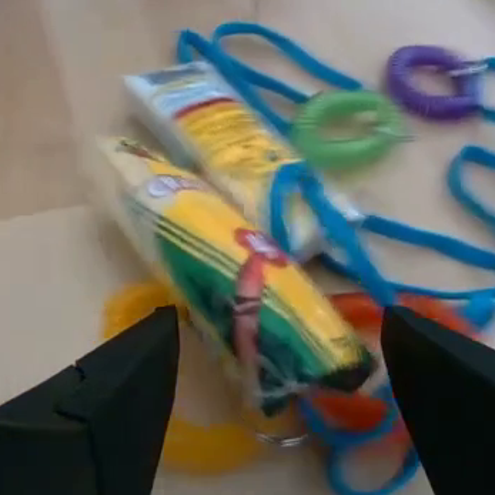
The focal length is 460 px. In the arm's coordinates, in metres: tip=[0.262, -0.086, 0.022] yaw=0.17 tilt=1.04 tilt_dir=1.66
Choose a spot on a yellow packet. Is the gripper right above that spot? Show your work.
Yellow packet: pixel (240, 308)
Where the gripper would land: (279, 324)
Error right in the image ≈ -0.010 m
Error up in the image ≈ -0.001 m
Image right, in the arm's axes = (cos(yaw), sin(yaw)) = (cos(0.17), sin(0.17)) = (0.986, 0.169)
Image up, in the arm's axes = (-sin(yaw), cos(yaw)) = (-0.169, 0.986)
Move = error right × image right + error up × image up = -0.010 × (0.986, 0.169) + (-0.001) × (-0.169, 0.986) = (-0.010, -0.003) m
New position = tip + move = (0.262, -0.086) + (-0.010, -0.003) = (0.252, -0.089) m
Length of the move = √((-0.010)² + (-0.003)²) = 0.010 m
Lined up (within 0.02 m)? 0.010 < 0.02, so yes
